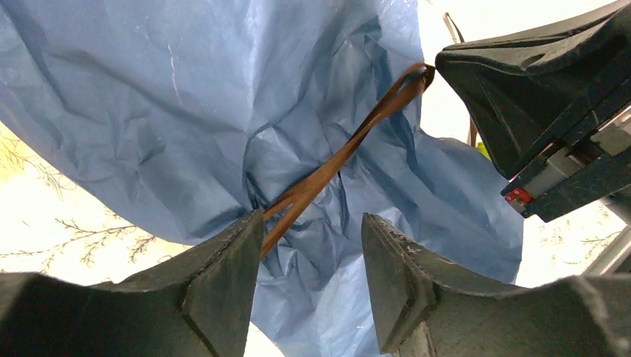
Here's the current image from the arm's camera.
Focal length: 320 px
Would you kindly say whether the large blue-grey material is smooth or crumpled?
It is crumpled, with many creases across it.
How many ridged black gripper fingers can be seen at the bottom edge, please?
Two.
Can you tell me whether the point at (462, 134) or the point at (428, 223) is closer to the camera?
The point at (428, 223).
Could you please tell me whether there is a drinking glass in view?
No, there isn't.
